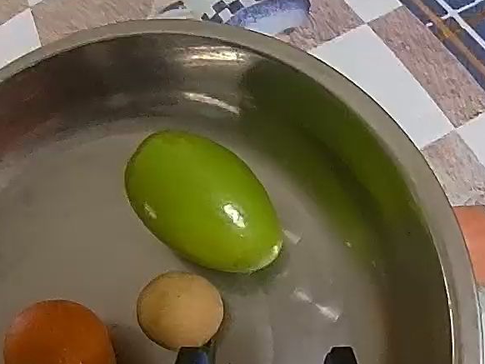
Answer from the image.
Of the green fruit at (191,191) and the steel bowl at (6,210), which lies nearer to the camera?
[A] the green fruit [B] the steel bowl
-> A
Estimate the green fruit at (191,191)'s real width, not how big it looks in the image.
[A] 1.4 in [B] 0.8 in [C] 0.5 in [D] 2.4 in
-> A
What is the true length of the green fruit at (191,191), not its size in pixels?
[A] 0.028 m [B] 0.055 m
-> B
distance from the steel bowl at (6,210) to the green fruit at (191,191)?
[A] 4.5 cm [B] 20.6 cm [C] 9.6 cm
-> C
